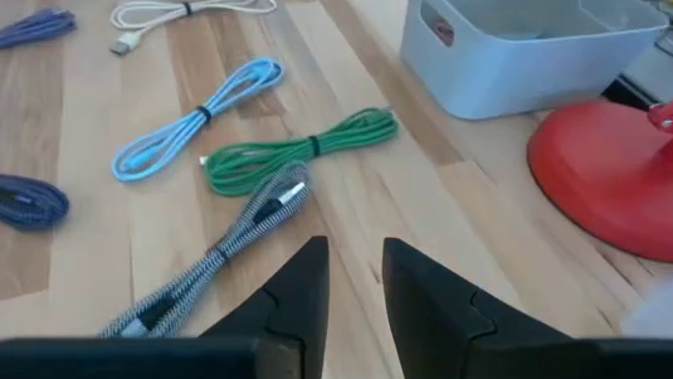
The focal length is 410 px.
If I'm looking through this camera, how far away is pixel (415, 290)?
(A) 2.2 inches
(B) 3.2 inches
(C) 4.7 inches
(B) 3.2 inches
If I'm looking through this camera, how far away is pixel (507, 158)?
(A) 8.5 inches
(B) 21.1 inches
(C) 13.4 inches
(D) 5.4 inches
(C) 13.4 inches
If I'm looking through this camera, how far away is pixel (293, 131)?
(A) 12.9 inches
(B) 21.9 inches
(A) 12.9 inches
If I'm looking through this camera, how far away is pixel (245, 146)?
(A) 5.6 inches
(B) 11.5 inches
(B) 11.5 inches
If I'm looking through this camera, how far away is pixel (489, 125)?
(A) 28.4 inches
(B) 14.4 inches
(B) 14.4 inches
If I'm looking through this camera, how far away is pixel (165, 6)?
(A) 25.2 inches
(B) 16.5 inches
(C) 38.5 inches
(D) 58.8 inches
(B) 16.5 inches
